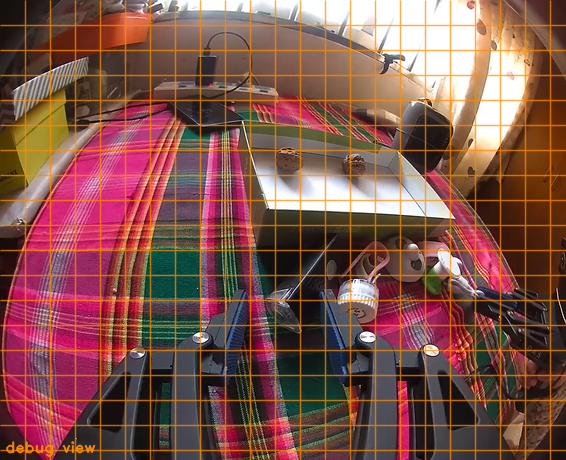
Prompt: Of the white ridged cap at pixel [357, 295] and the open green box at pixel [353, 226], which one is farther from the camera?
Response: the open green box

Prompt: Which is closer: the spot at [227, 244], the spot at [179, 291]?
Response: the spot at [179, 291]

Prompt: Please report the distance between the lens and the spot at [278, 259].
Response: 6.1 in

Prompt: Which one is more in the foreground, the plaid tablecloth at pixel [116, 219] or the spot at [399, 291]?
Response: the plaid tablecloth at pixel [116, 219]

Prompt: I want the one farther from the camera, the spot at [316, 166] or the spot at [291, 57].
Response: the spot at [291, 57]

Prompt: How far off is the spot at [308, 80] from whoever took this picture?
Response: 19.2 in

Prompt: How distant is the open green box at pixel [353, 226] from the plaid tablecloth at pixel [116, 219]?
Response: 7.5 in

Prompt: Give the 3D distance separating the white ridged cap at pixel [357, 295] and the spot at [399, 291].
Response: 2.8 in

